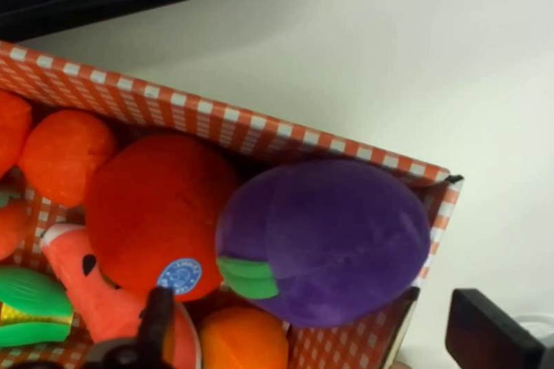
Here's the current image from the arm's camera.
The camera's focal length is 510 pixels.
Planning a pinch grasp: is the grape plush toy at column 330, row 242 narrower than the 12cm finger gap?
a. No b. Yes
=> b
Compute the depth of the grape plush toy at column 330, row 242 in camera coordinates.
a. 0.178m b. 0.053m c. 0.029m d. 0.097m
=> a
